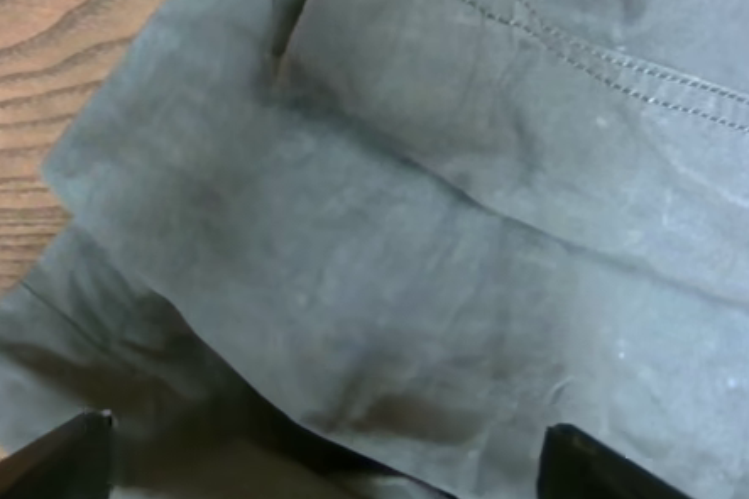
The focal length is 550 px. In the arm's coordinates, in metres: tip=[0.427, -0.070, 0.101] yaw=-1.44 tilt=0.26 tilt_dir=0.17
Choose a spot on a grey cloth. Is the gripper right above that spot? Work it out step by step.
Grey cloth: pixel (469, 171)
Spot straight below the gripper: (331, 284)
Error right in the image ≈ 0.048 m
Error up in the image ≈ 0.041 m
Image right, in the arm's axes = (cos(yaw), sin(yaw)) = (cos(-1.44), sin(-1.44)) = (0.130, -0.991)
Image up, in the arm's axes = (-sin(yaw), cos(yaw)) = (0.991, 0.130)
Move = error right × image right + error up × image up = 0.048 × (0.130, -0.991) + 0.041 × (0.991, 0.130) = (0.047, -0.042) m
Target = tip + move = (0.427, -0.070) + (0.047, -0.042) = (0.474, -0.112) m
Length of the move = √(0.047² + (-0.042)²) = 0.063 m
Lined up (within 0.02 m)? 0.063 ≥ 0.02, so no
